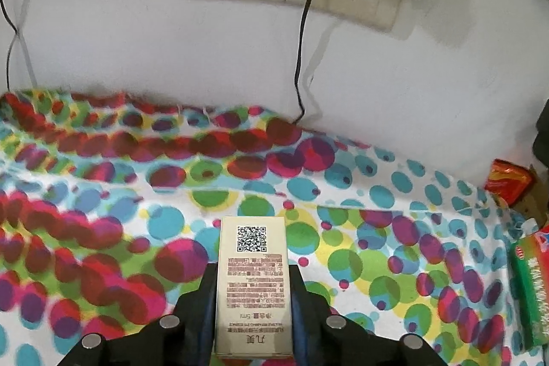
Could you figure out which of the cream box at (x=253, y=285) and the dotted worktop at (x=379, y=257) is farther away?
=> It would be the dotted worktop.
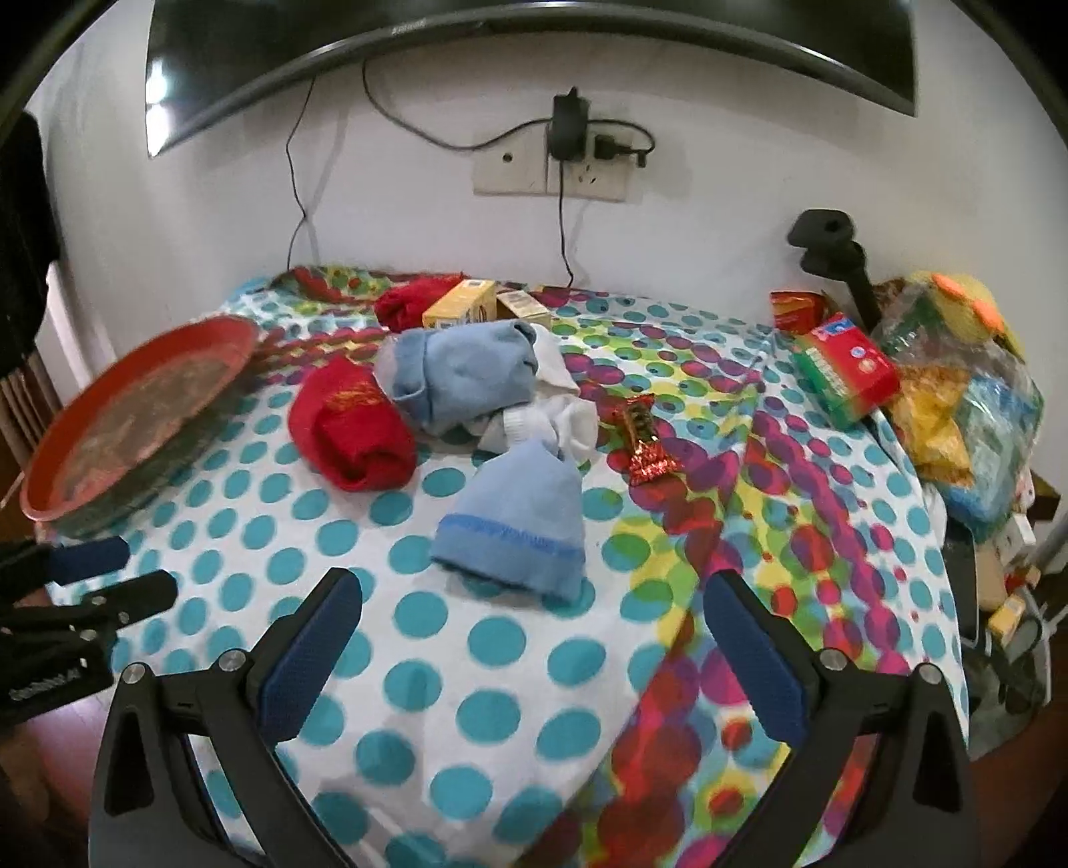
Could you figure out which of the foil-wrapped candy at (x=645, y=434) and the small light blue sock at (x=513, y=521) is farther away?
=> It would be the foil-wrapped candy.
